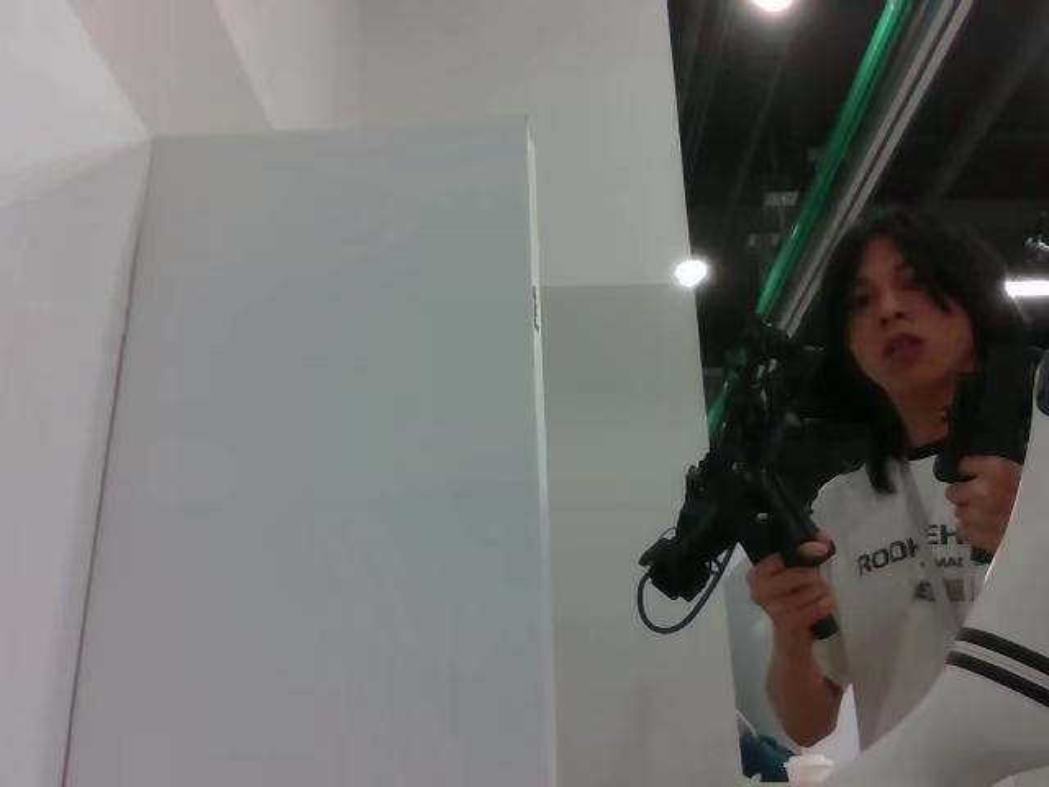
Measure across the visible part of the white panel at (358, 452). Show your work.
Real size ≈ 36.4 cm
Endpoints: (108, 452), (543, 452)
Size in pixels = 543 − 108 = 435 px
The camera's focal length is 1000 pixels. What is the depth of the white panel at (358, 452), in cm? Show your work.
Distance = focal length × real size / size in pixels = 1000 × 36.4 / 435 = 83.7 cm
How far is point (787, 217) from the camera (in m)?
4.349
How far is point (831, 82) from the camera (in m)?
3.900
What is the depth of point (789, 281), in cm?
409.5
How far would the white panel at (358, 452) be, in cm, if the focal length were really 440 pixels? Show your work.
Distance = focal length × real size / size in pixels = 440 × 36.4 / 435 = 36.8 cm
